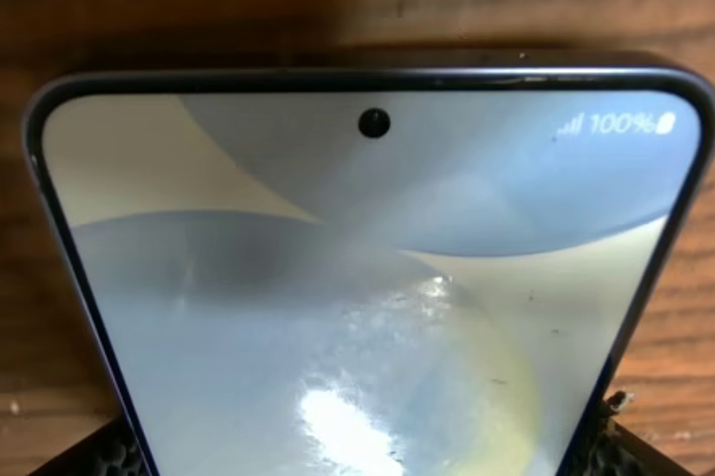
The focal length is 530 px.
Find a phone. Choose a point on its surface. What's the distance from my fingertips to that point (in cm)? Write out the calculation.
Where the fingertips would meet: at (335, 443), depth: about 9.5 cm
Phone: at (365, 238), depth: about 6.5 cm
Ahead = object depth - fingertip depth = 6.5 - 9.5 = -3.0 cm
Right of the fingertips: about 0.4 cm
Down from the fingertips: about -3.6 cm
Distance = sqrt(ahead^2 + right^2 + down^2) = sqrt((-3.0)^2 + 0.4^2 + (-3.6)^2) = 4.7 cm
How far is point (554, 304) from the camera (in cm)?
7.2
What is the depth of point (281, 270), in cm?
6.8
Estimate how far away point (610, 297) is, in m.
0.07
